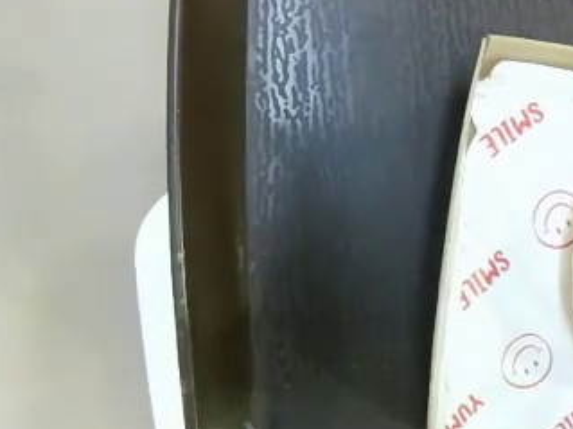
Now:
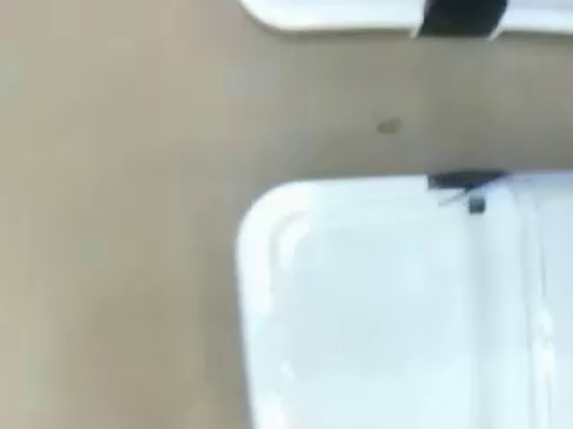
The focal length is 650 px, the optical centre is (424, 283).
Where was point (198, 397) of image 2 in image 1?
[100, 416]
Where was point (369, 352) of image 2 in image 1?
hidden
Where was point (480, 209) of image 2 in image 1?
hidden
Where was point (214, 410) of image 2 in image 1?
out of view
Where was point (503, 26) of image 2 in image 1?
out of view
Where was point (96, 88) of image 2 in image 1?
out of view
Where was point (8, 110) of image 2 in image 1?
out of view
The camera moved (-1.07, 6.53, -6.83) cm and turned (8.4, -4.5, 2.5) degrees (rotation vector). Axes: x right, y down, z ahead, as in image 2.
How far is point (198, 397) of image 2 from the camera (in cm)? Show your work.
Match in image 1: (100, 416)
Lens distortion: too large to triangulate
Depth ≈ 43.4 cm
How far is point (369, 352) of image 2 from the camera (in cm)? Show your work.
Match in image 1: hidden, so can't triangulate
Depth ≈ 44.6 cm
